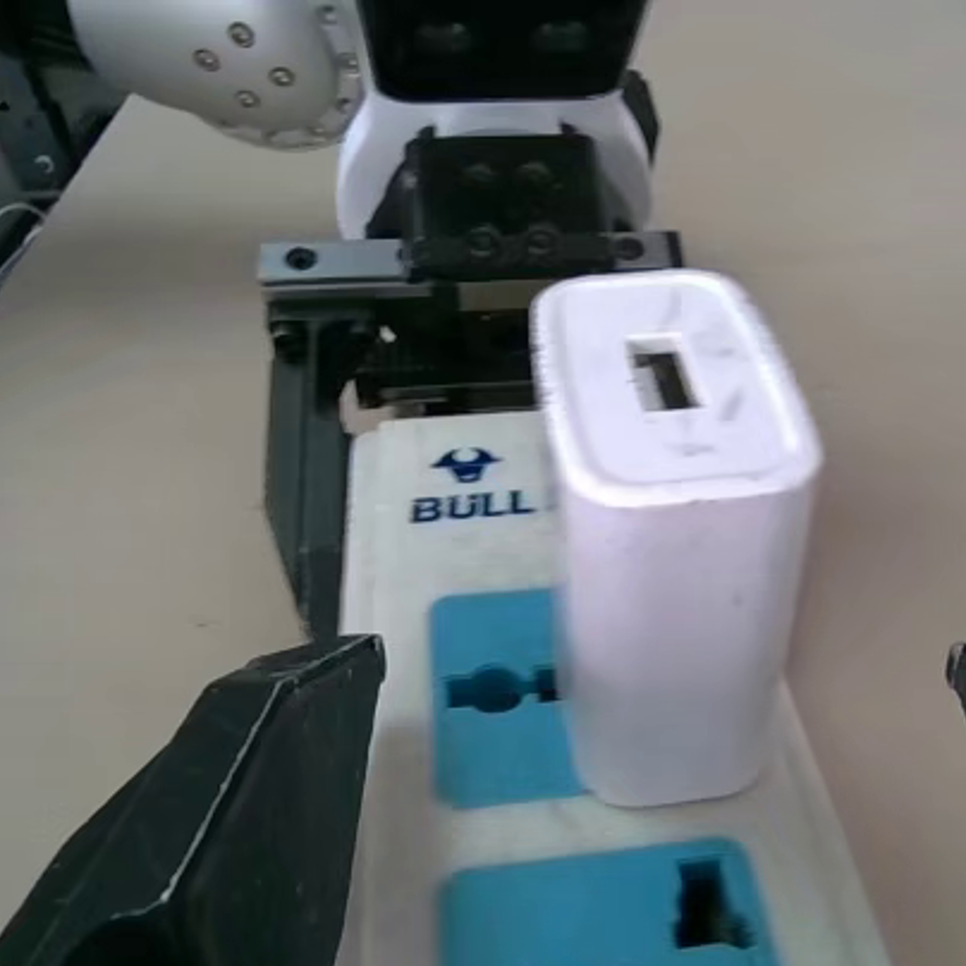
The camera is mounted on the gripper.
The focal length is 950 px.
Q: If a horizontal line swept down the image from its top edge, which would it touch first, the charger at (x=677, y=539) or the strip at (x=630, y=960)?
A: the charger
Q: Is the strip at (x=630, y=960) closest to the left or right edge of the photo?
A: right
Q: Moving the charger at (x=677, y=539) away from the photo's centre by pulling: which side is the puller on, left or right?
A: right
